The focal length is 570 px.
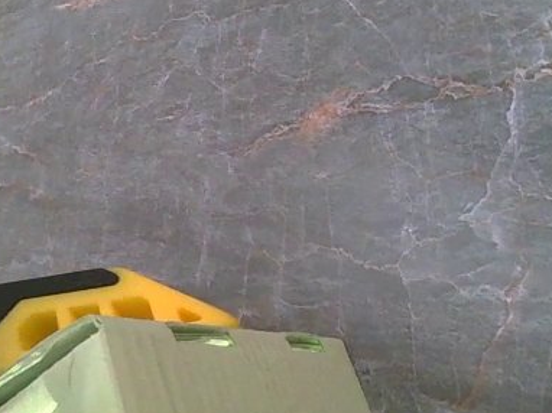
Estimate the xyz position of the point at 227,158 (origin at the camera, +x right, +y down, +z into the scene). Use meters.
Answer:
(-0.019, -0.018, 0.215)

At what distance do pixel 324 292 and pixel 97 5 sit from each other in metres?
0.195

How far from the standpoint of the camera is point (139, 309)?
0.490 feet

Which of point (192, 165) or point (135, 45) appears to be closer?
point (192, 165)

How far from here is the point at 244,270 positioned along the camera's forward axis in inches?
7.84

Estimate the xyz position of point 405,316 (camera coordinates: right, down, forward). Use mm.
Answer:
(37, 32, 165)

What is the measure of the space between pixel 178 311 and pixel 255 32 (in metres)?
0.122

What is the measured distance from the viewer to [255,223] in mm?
201

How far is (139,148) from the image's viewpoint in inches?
9.58

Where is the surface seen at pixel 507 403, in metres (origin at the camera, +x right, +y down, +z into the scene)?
(0.060, 0.051, 0.145)

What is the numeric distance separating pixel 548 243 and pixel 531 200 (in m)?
0.013

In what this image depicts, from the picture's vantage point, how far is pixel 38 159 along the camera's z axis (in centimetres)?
28.3

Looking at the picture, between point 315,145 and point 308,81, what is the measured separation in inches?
0.96

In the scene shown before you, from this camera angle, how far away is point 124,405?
88 mm

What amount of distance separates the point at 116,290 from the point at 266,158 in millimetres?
81

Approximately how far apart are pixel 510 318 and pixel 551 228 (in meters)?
0.026

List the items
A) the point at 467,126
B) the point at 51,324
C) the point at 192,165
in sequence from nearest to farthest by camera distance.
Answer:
the point at 51,324, the point at 467,126, the point at 192,165

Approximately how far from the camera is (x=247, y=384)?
11.7 cm

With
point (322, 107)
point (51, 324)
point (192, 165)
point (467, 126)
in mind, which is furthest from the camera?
point (192, 165)

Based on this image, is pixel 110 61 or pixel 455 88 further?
pixel 110 61

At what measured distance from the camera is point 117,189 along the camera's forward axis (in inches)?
9.63

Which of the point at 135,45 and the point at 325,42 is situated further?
the point at 135,45

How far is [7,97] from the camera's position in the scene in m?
0.312
